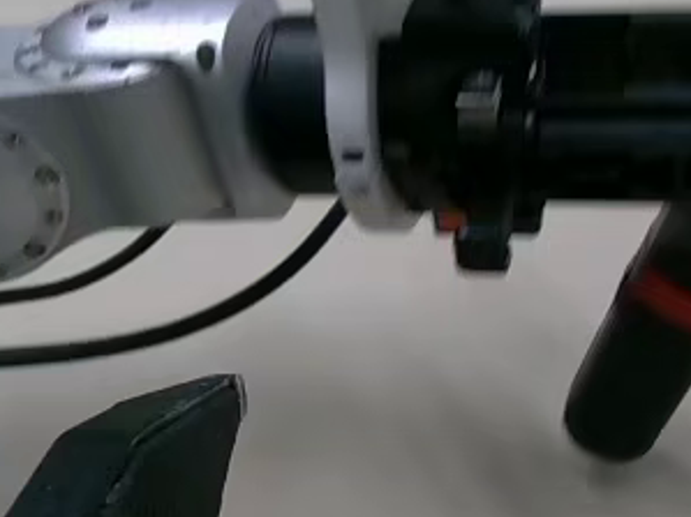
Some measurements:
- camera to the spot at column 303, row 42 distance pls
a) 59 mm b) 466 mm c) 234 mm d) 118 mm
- c
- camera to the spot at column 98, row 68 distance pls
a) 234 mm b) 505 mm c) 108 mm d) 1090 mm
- a
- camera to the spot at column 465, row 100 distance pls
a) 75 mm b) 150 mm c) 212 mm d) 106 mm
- c
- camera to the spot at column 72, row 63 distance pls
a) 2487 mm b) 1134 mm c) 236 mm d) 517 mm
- c
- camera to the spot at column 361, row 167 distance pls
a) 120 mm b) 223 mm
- b
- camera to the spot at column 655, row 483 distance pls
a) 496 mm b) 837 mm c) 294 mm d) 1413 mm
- c
